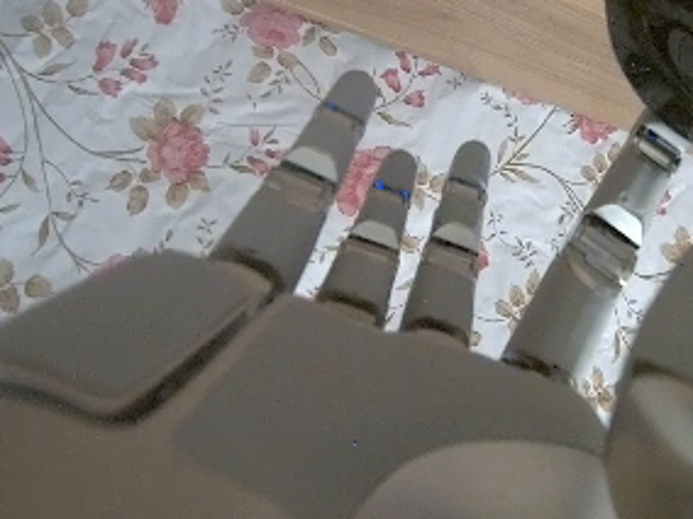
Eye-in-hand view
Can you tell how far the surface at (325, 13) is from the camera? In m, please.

0.564

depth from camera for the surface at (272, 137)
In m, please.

0.587

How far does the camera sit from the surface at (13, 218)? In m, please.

0.577

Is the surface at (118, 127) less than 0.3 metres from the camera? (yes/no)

No

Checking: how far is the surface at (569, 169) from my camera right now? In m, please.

0.581

